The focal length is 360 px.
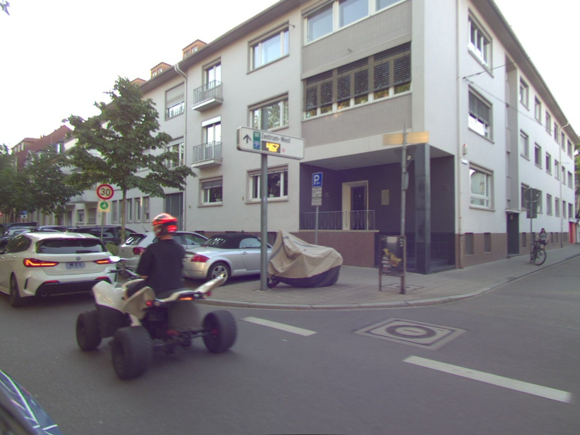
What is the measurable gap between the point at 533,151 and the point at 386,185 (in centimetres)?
1436

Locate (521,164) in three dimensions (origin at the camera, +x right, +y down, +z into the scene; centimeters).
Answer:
(1320, -296, 2002)

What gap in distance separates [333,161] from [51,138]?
59.8m

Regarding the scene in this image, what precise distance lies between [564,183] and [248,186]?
100 feet

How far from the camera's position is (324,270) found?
8.68 m

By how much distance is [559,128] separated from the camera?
1188 inches

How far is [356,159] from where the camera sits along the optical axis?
45.4 ft

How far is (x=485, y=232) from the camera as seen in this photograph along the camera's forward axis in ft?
50.2

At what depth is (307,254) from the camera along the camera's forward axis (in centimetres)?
843

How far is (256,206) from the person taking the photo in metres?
16.6

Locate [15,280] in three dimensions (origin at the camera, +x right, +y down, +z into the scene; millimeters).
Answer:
(-5102, 1148, 6997)

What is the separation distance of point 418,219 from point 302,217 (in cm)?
458

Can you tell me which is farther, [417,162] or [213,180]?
[213,180]

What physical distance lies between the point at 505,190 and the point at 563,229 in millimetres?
17929

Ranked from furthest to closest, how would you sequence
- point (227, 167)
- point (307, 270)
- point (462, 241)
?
point (227, 167), point (462, 241), point (307, 270)

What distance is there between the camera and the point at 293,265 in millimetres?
8229

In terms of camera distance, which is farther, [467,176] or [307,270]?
[467,176]

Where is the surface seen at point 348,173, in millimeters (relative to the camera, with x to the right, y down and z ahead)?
(2624, -1916, 16160)

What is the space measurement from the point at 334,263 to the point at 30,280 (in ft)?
20.0

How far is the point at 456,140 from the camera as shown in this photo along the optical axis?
13043mm

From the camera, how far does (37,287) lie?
22.0ft

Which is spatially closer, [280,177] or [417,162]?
[417,162]

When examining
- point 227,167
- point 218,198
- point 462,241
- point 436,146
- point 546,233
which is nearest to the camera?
point 436,146
